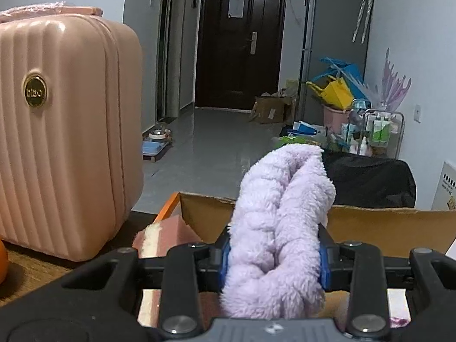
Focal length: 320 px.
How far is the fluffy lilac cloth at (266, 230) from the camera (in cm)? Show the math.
True size ≈ 3.5 cm
Opposite edges: (229, 227), (317, 236)
Size in the image = √((317 - 229)² + (236 - 227)²) = 88 px
Depth = focal length × true size / size in the image = 320 × 3.5 / 88 = 12.7 cm
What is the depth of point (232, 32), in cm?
436.0
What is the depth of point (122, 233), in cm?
34.1
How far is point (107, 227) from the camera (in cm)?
27.6
